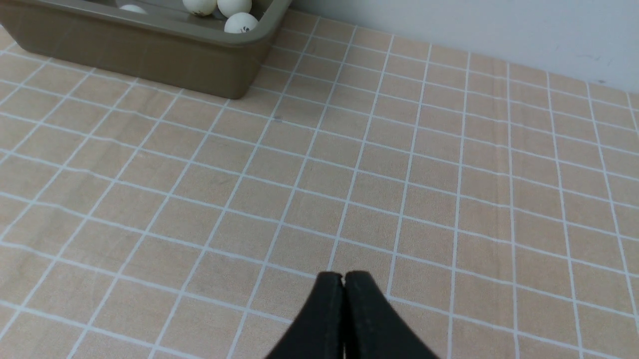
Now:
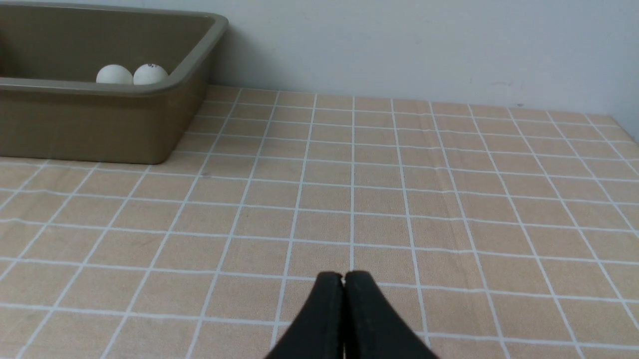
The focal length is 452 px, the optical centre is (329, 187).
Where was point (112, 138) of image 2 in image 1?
[198, 72]
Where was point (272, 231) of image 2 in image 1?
[331, 189]
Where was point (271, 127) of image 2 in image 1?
[343, 71]
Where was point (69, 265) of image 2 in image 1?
[158, 193]
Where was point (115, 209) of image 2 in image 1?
[197, 143]
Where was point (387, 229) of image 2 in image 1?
[436, 205]
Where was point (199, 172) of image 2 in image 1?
[272, 114]
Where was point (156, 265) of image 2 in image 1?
[230, 206]
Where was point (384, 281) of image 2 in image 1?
[423, 258]
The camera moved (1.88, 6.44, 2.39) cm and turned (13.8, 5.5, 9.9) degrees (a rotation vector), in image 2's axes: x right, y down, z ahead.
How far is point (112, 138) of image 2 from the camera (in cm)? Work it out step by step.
Match in image 1: (198, 72)
Lens distortion: small
With the camera's turn undone = (198, 72) rotated by (-13.8, -5.5, -9.9) degrees = (145, 209)
Shift in y = 209 - 138 = 71 px
Pixels from centre = 209 - 187 = 22 px
Depth = (focal length * move down - pixels from centre * move ahead) / shift = (452 * 6.44 - 22 * 2.39) / 71 = (2910.88 - 52.58) / 71 = 2858.3 / 71 = 40.3 cm
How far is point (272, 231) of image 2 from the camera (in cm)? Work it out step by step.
Match in image 1: (331, 189)
Lens distortion: small
With the camera's turn undone = (331, 189) rotated by (-13.8, -5.5, -9.9) degrees = (297, 303)
Shift in y = 303 - 231 = 72 px
Pixels from centre = 303 - 187 = 116 px
Depth = (focal length * move down - pixels from centre * move ahead) / shift = (452 * 6.44 - 116 * 2.39) / 72 = (2910.88 - 277.24) / 72 = 2633.64 / 72 = 36.6 cm
